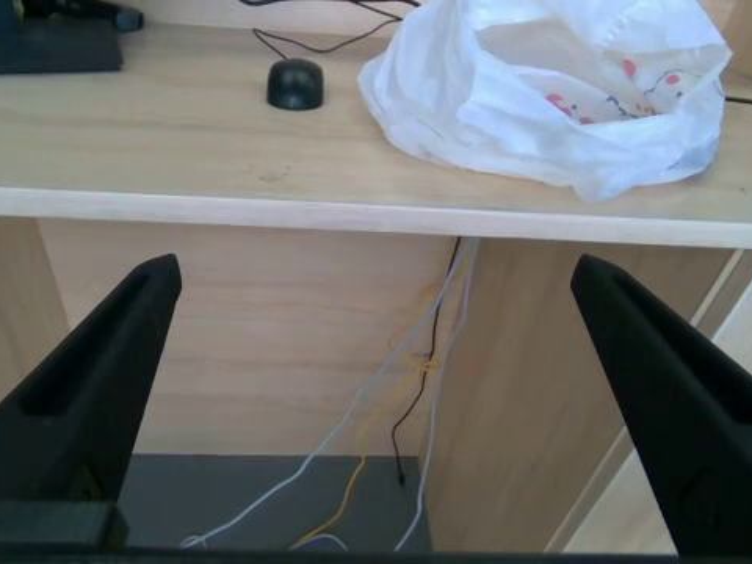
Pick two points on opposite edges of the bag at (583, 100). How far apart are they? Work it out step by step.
Physical size: about 27.9 cm
Edge pixels: (365, 100), (723, 100)
Apparent size = 723 - 365 = 358 px
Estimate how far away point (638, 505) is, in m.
0.51
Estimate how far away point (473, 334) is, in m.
0.83
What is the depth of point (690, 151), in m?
0.35
